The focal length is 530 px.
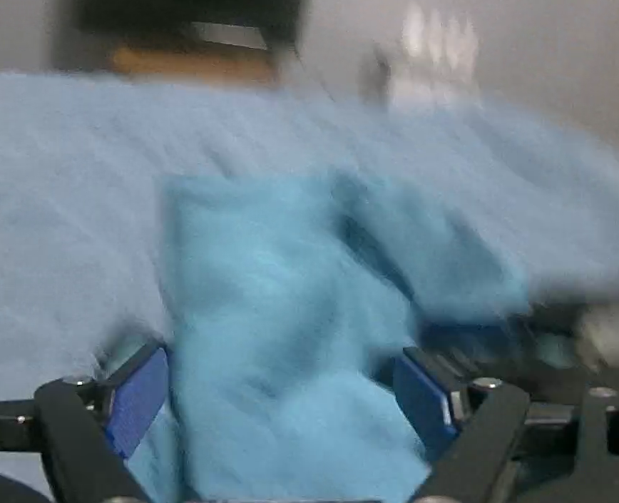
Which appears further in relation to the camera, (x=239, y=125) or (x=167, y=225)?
(x=239, y=125)

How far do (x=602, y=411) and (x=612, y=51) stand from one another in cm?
265.4

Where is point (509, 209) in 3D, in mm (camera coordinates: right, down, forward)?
(270, -55, 685)

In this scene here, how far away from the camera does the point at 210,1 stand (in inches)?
65.08

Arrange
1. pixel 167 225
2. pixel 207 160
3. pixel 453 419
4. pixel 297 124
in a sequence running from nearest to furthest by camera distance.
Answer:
pixel 453 419 < pixel 167 225 < pixel 207 160 < pixel 297 124

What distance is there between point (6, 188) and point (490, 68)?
2.041m

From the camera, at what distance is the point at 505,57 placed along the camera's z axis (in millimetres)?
2052

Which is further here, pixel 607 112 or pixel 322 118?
pixel 607 112

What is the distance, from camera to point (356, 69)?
1.981 metres

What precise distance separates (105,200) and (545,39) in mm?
2169

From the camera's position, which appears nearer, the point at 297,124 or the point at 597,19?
the point at 297,124

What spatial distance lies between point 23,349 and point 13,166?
0.909 ft

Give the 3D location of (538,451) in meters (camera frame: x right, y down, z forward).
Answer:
(0.045, 0.038, 0.091)

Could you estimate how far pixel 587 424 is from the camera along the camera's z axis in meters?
0.084

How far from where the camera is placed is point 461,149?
88.6 centimetres

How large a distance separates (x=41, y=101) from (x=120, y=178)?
0.307 metres

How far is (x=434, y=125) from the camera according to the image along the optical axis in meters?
0.968

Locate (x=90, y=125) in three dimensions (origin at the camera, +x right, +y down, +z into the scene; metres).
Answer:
(-0.286, -0.167, 0.651)

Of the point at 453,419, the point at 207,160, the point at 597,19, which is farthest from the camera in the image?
the point at 597,19

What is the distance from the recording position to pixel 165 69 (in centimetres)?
157.1

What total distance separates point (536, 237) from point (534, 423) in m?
0.584

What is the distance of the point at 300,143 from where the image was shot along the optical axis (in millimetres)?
735

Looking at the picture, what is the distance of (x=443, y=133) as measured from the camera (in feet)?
3.074
